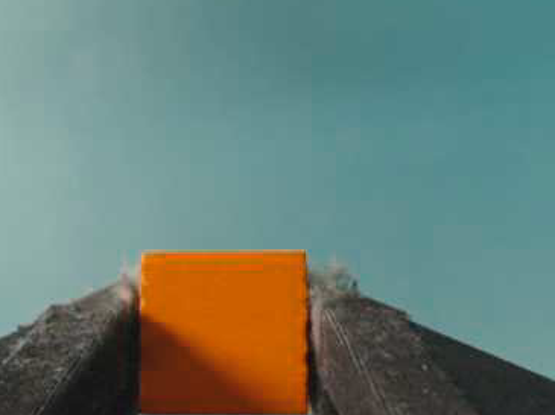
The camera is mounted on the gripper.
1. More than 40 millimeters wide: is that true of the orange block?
Nope
